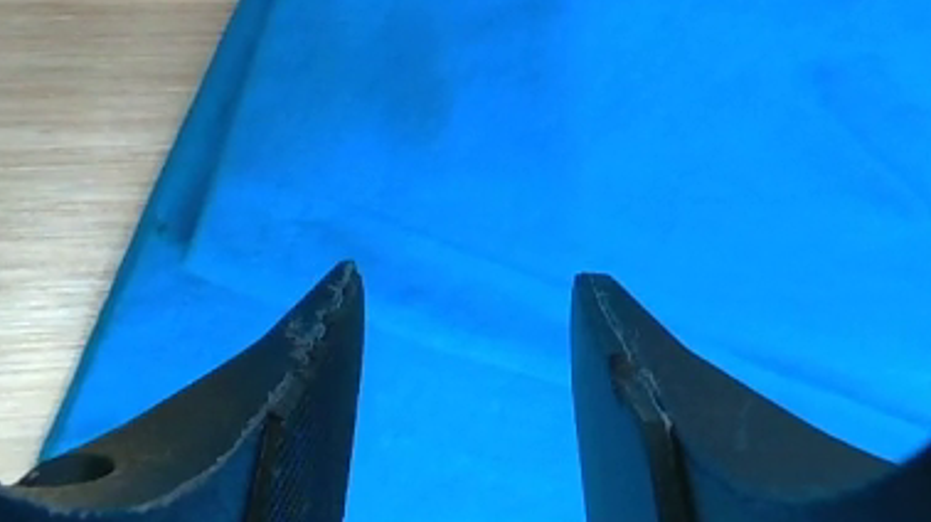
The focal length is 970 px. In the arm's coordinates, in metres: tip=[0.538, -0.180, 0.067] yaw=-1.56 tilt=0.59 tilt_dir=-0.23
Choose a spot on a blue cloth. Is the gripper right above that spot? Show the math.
Blue cloth: at (555, 33)
Spot straight below the gripper: (438, 189)
Offset right in the image: about 0.022 m
Offset up in the image: about 0.031 m
Image right, in the arm's axes = (cos(yaw), sin(yaw)) = (cos(-1.56), sin(-1.56)) = (0.011, -1.000)
Image up, in the arm's axes = (-sin(yaw), cos(yaw)) = (1.000, 0.011)
Move = offset right * image right + offset up * image up = 0.022 * (0.011, -1.000) + 0.031 * (1.000, 0.011) = (0.031, -0.022) m
Target = tip + move = (0.538, -0.180) + (0.031, -0.022) = (0.569, -0.202) m
Distance to move = sqrt(0.031^2 + (-0.022)^2) = 0.038 m
Lined up (within 0.02 m)? 0.038 >= 0.02, so no
